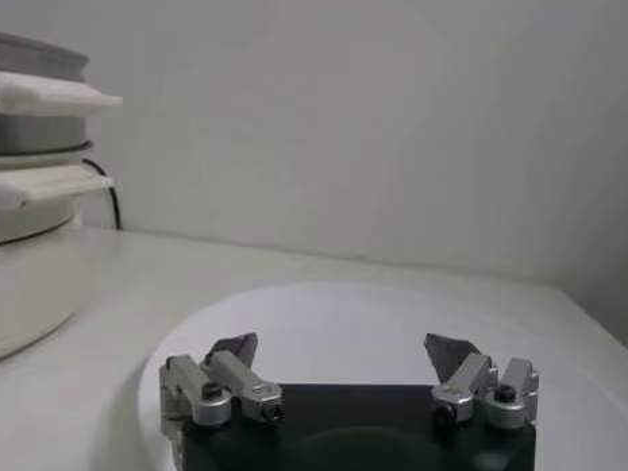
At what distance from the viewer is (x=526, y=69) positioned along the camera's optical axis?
1.751ft

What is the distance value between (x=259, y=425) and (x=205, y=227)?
529 millimetres

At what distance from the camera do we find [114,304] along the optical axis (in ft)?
1.41

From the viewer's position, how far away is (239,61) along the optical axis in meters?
0.58

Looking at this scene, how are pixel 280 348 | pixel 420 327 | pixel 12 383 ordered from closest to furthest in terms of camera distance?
pixel 12 383
pixel 280 348
pixel 420 327

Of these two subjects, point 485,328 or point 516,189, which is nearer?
point 485,328

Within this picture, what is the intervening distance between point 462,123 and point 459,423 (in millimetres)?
485

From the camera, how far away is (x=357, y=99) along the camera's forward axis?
22.47 inches

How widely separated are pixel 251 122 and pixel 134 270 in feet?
0.80

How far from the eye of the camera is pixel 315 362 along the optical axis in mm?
356

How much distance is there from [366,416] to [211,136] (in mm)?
527

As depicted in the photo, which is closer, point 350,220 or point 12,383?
point 12,383

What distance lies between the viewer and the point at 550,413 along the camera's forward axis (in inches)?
11.99

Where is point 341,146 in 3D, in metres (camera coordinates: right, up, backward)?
(0.036, 0.119, -0.590)

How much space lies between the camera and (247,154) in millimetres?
609

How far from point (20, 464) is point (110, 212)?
0.47 meters

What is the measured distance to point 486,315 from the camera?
41.9 centimetres

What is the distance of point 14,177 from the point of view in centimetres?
28.4

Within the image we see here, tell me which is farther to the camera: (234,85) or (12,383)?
(234,85)

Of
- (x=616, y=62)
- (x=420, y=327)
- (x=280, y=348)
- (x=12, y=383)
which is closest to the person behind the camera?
(x=12, y=383)

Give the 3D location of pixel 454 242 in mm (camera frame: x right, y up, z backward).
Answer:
(194, -9, -605)

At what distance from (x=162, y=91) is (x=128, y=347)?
1.254 feet

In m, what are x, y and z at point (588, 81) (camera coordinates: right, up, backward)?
(0.334, 0.187, -0.528)
